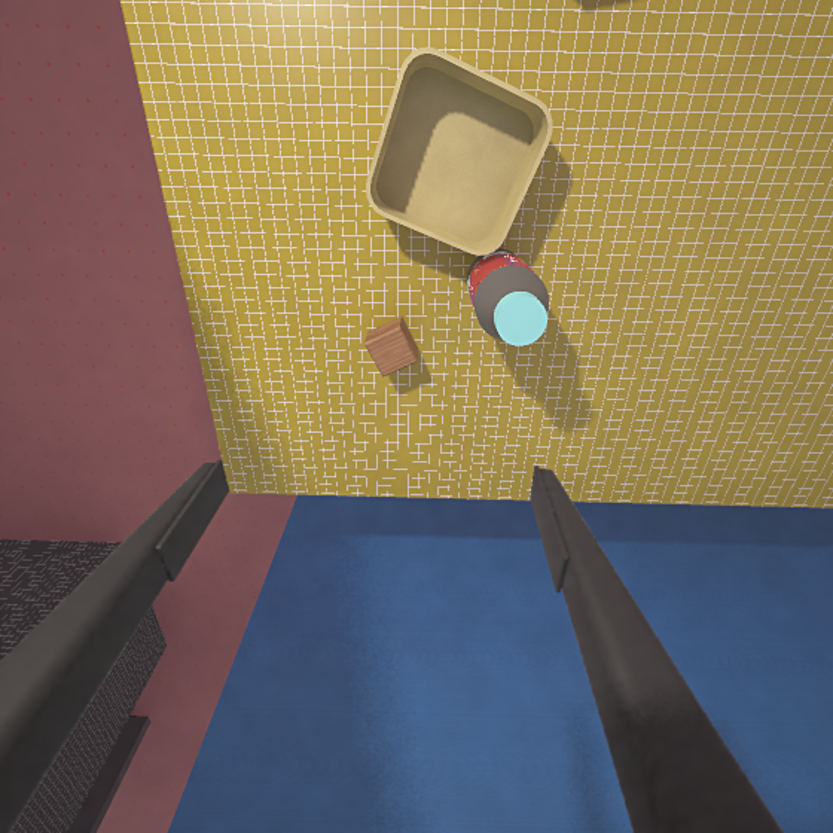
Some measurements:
Report the distance the tray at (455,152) lies ahead of the fingertips along the gripper's heading.
Answer: I'd say 0.309 meters.
Which gripper-frame move puts the fingers right at point (668,145)?
Answer: 0.175 meters to the right, 0.059 meters up and 0.315 meters forward, relative to the hand.
How much left-right adjustment before the fingers are lined up with the tray?
Answer: I'd say 0.024 meters to the right.
What's the approach distance from the fingertips to the bottle?
Answer: Estimated 0.205 meters.
Is the bottle right of the gripper or left of it?
Answer: Right!
left or right of the jaws: point (673,201)
Answer: Right, that's it.
Is point (747,332) right of the gripper or left of it?
Answer: I'm going with right.
